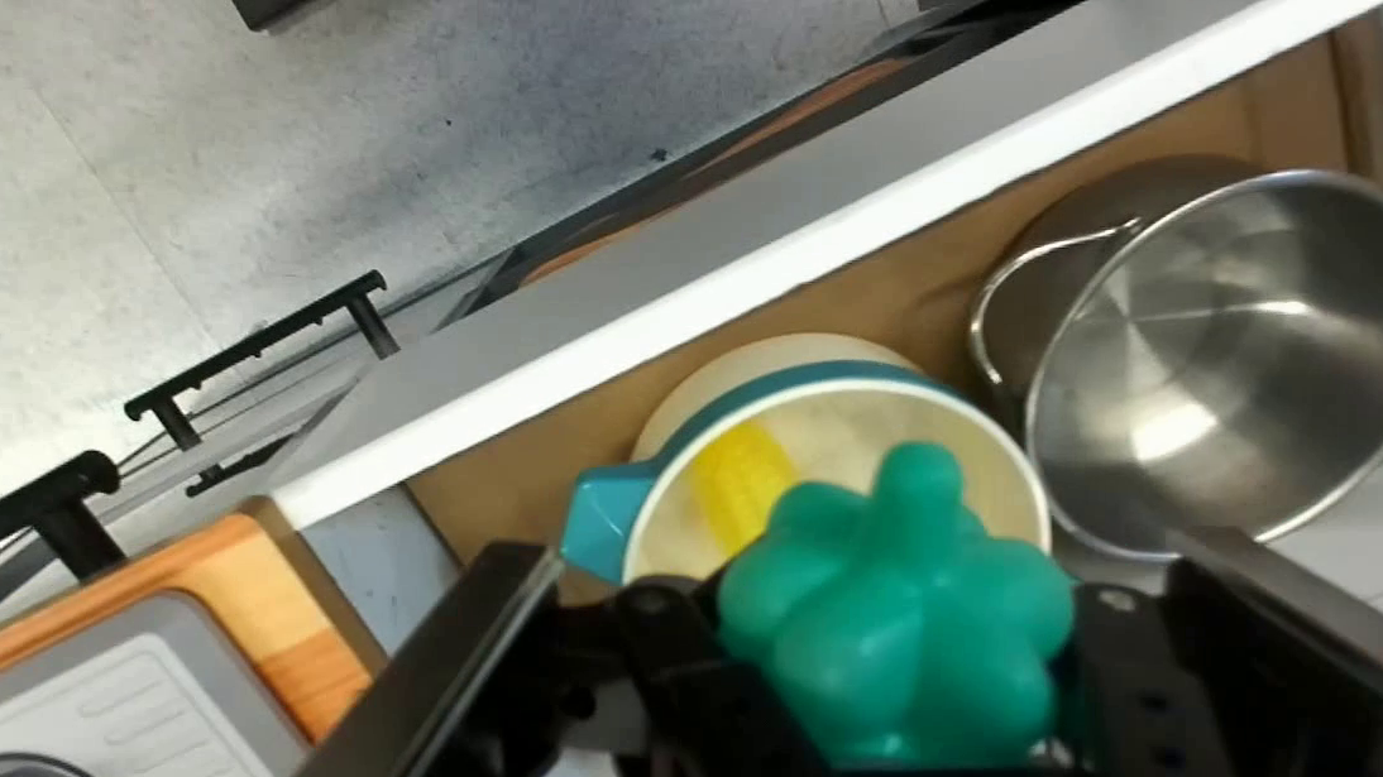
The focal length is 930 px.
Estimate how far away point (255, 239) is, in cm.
75.7
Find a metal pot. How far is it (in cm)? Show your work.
Pixel: (1212, 324)
Edges: (1138, 165), (1314, 515)
Span in the image = sqrt((1314 - 1138)^2 + (515 - 165)^2) = 392 px
Real span: about 12.3 cm
Distance = focal length * real span / span in the image = 930 * 12.3 / 392 = 29.2 cm
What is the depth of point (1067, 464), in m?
0.28
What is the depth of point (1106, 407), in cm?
30.1
